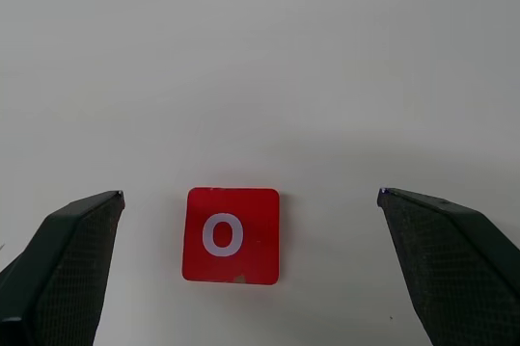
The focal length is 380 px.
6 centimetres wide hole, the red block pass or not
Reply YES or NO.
YES

